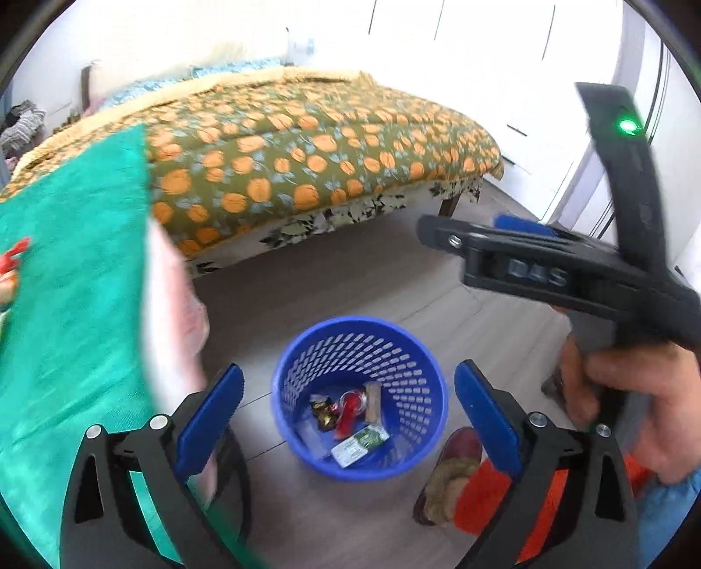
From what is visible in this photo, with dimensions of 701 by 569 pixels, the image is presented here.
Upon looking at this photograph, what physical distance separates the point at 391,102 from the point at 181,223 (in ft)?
2.521

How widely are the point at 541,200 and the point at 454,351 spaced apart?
1193 millimetres

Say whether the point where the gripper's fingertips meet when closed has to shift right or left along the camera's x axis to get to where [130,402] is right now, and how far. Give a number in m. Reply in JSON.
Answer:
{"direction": "left", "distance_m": 0.110}

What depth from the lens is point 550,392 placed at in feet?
2.104

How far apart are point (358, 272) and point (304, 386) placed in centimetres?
44.0

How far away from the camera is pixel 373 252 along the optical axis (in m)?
0.914

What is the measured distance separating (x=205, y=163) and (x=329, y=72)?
1.100 meters

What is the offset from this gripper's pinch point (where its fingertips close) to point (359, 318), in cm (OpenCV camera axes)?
(1.6, 0.6, 29.1)

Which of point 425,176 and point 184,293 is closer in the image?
point 184,293

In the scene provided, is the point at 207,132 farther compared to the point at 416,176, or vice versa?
the point at 416,176

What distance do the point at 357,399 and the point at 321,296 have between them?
327mm

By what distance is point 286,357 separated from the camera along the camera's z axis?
0.360 meters

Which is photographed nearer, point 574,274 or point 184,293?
point 574,274

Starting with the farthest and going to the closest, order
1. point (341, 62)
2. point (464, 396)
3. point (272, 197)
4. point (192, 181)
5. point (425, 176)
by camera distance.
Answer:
point (341, 62) → point (425, 176) → point (272, 197) → point (192, 181) → point (464, 396)

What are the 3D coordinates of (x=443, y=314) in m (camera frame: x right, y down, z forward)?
(0.285, 0.067, 0.787)

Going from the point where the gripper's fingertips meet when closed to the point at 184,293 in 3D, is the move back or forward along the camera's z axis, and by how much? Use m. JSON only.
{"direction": "forward", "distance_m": 0.049}

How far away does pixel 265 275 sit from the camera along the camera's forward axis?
2.547 ft

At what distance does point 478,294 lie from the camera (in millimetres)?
869

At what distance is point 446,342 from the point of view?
0.725 meters

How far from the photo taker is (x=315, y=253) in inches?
34.11

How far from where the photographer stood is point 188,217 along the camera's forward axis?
365mm

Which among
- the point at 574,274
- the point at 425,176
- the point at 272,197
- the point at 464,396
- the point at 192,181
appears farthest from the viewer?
the point at 425,176

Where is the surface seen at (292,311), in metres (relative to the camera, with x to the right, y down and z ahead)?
(-0.153, 0.050, 0.713)

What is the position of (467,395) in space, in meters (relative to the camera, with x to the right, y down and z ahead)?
(0.048, 0.042, 0.097)

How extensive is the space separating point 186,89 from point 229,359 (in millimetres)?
1048

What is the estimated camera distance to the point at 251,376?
580 millimetres

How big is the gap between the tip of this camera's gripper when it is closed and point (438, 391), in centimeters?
29.3
